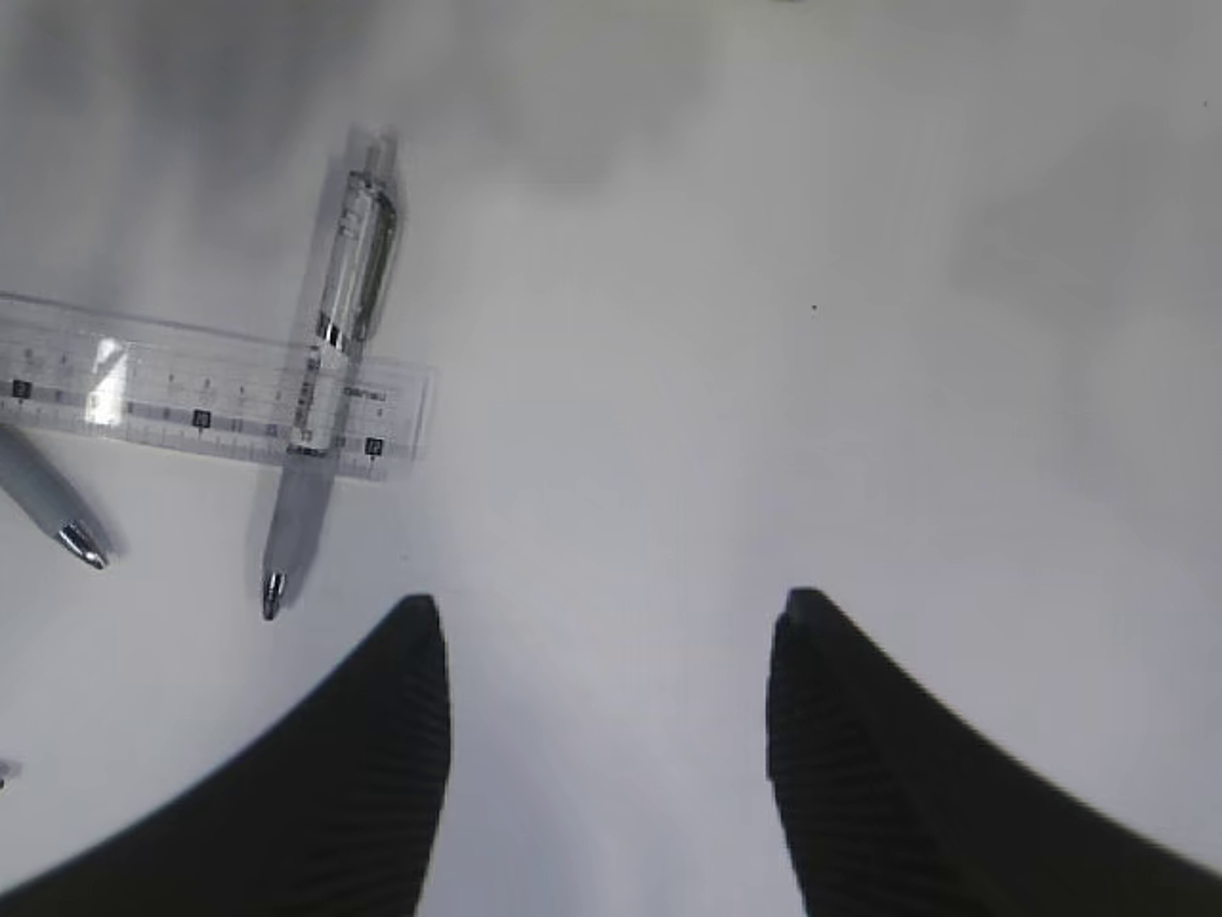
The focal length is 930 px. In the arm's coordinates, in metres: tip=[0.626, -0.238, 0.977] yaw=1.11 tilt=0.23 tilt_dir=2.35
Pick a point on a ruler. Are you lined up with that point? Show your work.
Ruler: pixel (176, 386)
Where the gripper would land: (551, 383)
Offset right in the picture ≈ -0.113 m
Offset up in the picture ≈ 0.002 m
Picture right, in the arm's axes = (cos(yaw), sin(yaw)) = (cos(1.11), sin(1.11)) = (0.445, 0.896)
Picture up, in the arm's axes = (-sin(yaw), cos(yaw)) = (-0.896, 0.445)
Move = offset right × picture right + offset up × picture up = -0.113 × (0.445, 0.896) + 0.002 × (-0.896, 0.445) = (-0.052, -0.100) m
New position = tip + move = (0.626, -0.238) + (-0.052, -0.100) = (0.574, -0.338) m
Length of the move = √((-0.052)² + (-0.100)²) = 0.113 m
Lined up (within 0.02 m)? 0.113 ≥ 0.02, so no
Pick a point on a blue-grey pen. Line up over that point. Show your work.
Blue-grey pen: pixel (367, 230)
Where the gripper would land: (551, 383)
Offset right in the picture ≈ -0.054 m
Offset up in the picture ≈ 0.048 m
Picture right, in the arm's axes = (cos(yaw), sin(yaw)) = (cos(1.11), sin(1.11)) = (0.445, 0.896)
Picture up, in the arm's axes = (-sin(yaw), cos(yaw)) = (-0.896, 0.445)
Move = offset right × picture right + offset up × picture up = -0.054 × (0.445, 0.896) + 0.048 × (-0.896, 0.445) = (-0.067, -0.027) m
New position = tip + move = (0.626, -0.238) + (-0.067, -0.027) = (0.559, -0.265) m
Length of the move = √((-0.067)² + (-0.027)²) = 0.072 m
Lined up to begin with (within 0.02 m)? 0.072 ≥ 0.02, so no
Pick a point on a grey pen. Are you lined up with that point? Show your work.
Grey pen: pixel (31, 482)
Where the gripper would land: (551, 383)
Offset right in the picture ≈ -0.154 m
Offset up in the picture ≈ -0.024 m
Picture right, in the arm's axes = (cos(yaw), sin(yaw)) = (cos(1.11), sin(1.11)) = (0.445, 0.896)
Picture up, in the arm's axes = (-sin(yaw), cos(yaw)) = (-0.896, 0.445)
Move = offset right × picture right + offset up × picture up = -0.154 × (0.445, 0.896) + (-0.024) × (-0.896, 0.445) = (-0.047, -0.149) m
New position = tip + move = (0.626, -0.238) + (-0.047, -0.149) = (0.579, -0.387) m
Length of the move = √((-0.047)² + (-0.149)²) = 0.156 m
Lined up (within 0.02 m)? 0.156 ≥ 0.02, so no
